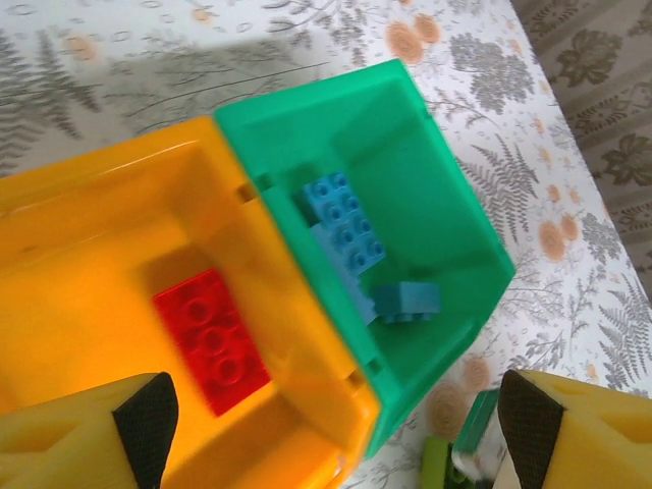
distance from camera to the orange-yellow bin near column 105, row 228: 0.19 meters.
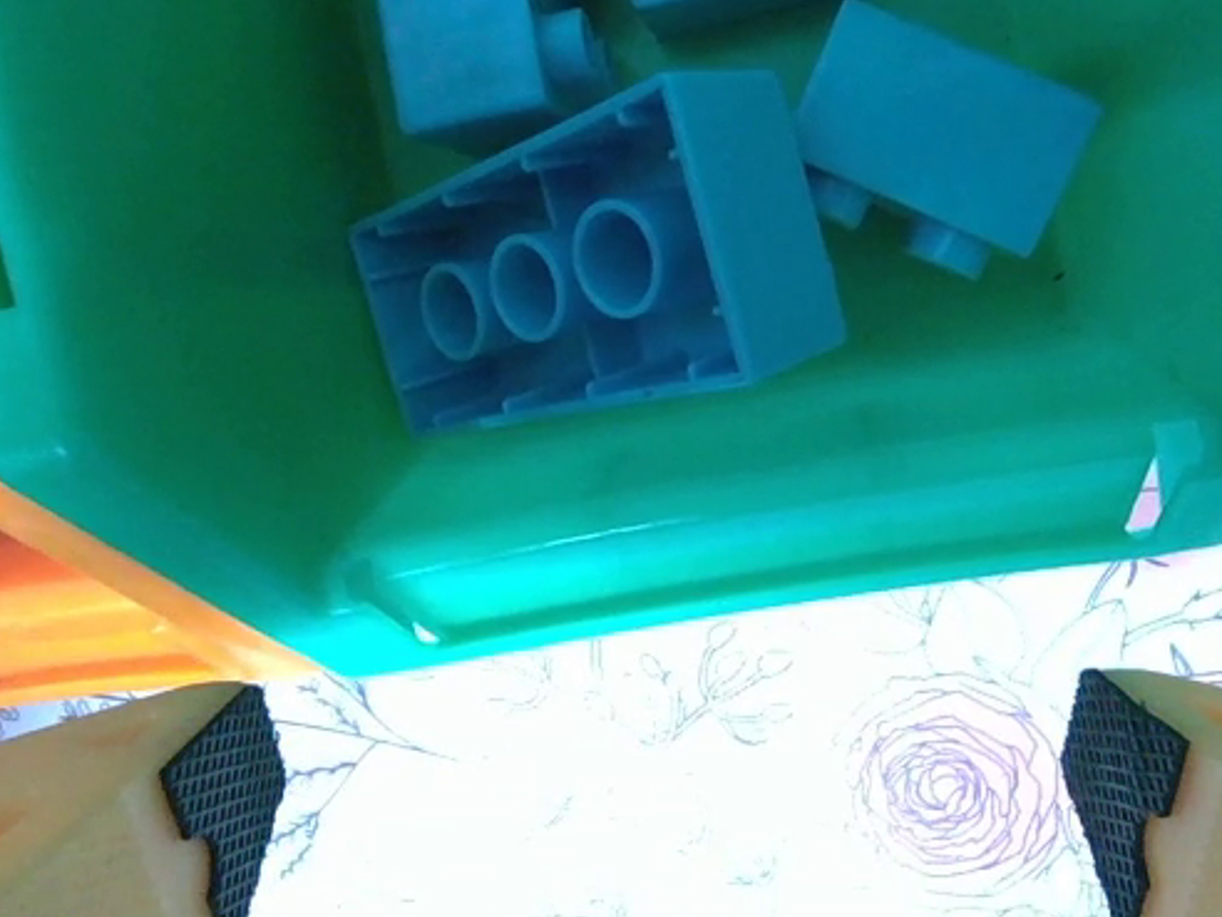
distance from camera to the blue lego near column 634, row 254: 0.11 meters.
